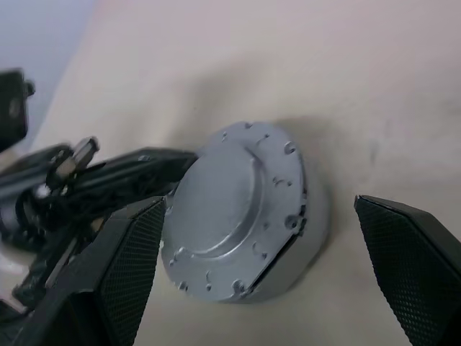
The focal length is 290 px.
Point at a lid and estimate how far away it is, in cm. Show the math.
Pixel: (222, 194)
Opposite edges: (195, 296), (296, 144)
Size in the image = sqrt((296 - 195)^2 + (296 - 144)^2) = 182 px
Physical size ≈ 8.1 cm
Depth = focal length * physical size / size in the image = 290 * 8.1 / 182 = 12.9 cm
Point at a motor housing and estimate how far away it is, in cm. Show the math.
Pixel: (292, 269)
Opposite edges: (196, 296), (296, 144)
Size in the image = sqrt((296 - 196)^2 + (296 - 144)^2) = 182 px
Physical size ≈ 8.1 cm
Depth = focal length * physical size / size in the image = 290 * 8.1 / 182 = 12.9 cm
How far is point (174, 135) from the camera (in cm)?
24.9
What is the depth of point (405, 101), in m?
0.14
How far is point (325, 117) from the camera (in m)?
0.16
